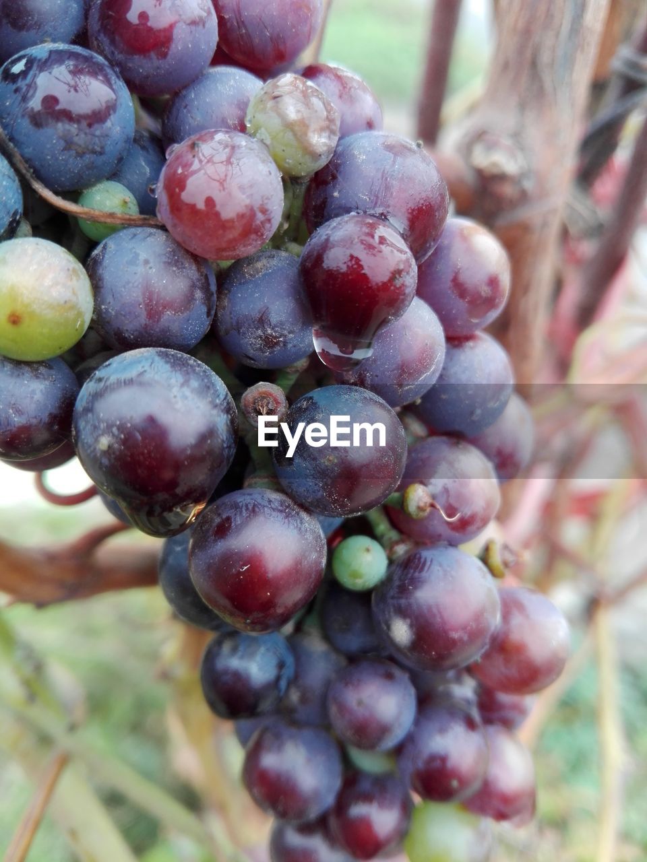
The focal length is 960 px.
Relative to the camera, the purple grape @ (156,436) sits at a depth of 9.4 cm.
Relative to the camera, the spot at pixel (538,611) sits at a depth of 13.0 cm.
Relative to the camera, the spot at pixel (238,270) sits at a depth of 10.6 cm.
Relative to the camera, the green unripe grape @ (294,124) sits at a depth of 10.0 cm.
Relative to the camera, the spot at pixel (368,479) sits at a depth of 10.4 cm.
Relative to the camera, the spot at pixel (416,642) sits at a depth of 11.5 cm.
